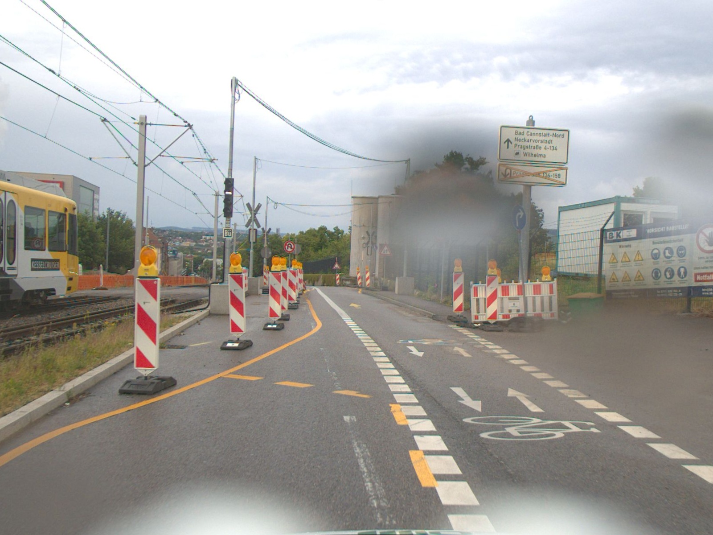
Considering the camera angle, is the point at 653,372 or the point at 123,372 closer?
the point at 123,372

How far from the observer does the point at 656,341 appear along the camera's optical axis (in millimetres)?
13261

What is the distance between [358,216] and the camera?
249ft

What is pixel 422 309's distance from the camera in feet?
75.6

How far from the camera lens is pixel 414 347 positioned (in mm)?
13043

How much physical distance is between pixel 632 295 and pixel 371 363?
30.4 ft

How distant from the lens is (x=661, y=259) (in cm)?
1646

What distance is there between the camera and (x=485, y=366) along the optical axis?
1083cm

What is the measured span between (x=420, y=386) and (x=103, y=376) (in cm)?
398

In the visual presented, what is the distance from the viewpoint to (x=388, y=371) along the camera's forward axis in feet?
33.8

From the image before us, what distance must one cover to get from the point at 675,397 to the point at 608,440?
2.45 meters

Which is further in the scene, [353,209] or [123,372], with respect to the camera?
[353,209]

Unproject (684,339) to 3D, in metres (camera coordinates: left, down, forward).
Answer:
(-6.01, 1.26, 13.01)

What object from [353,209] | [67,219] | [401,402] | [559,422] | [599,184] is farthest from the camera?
[353,209]

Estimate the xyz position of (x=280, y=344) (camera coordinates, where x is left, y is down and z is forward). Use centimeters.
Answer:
(141, 135, 1337)

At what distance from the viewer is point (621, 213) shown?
25.2 meters

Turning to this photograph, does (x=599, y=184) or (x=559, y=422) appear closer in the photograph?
(x=559, y=422)

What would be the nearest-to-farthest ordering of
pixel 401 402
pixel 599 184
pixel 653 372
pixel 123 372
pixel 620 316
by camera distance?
pixel 401 402 → pixel 123 372 → pixel 653 372 → pixel 620 316 → pixel 599 184

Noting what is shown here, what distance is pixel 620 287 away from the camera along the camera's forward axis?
58.2 ft

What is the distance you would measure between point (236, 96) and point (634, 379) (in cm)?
1554

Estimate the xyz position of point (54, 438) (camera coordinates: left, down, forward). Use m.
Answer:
(2.60, 1.40, 6.28)

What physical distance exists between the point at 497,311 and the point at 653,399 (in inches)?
364

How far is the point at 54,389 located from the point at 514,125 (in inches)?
552
